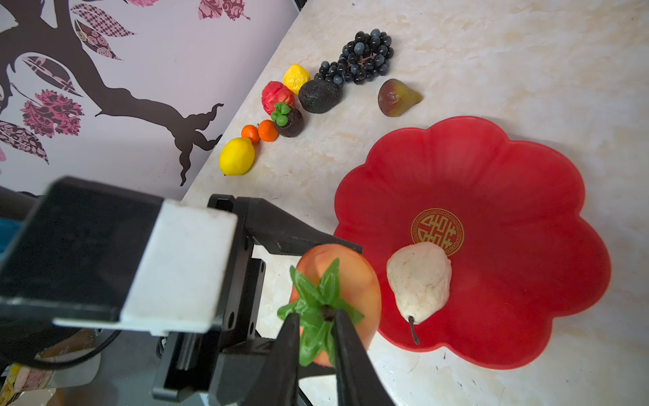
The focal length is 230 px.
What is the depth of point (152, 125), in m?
0.57
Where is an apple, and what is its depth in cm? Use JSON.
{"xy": [357, 288], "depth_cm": 11.6}
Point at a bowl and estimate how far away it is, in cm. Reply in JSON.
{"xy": [509, 176], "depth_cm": 25.6}
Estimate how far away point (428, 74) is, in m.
0.38
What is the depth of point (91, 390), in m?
0.50
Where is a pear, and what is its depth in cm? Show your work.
Location: (419, 282)
Endpoints: (396, 301), (450, 282)
Size in the image = √((450 - 396)² + (301 - 282)²) = 57 px
Real size ≈ 5.9 cm
Depth = focal length × real size / size in the image = 230 × 5.9 / 57 = 23.8 cm
